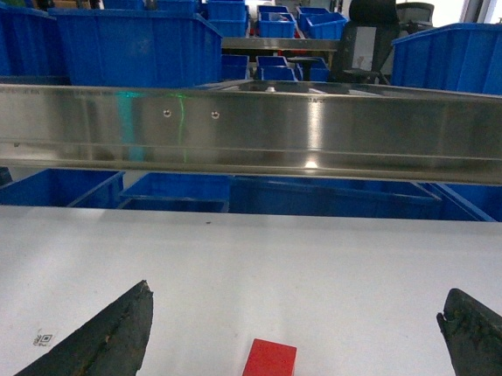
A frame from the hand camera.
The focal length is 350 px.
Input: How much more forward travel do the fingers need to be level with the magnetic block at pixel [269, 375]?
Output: Estimated 0.081 m.
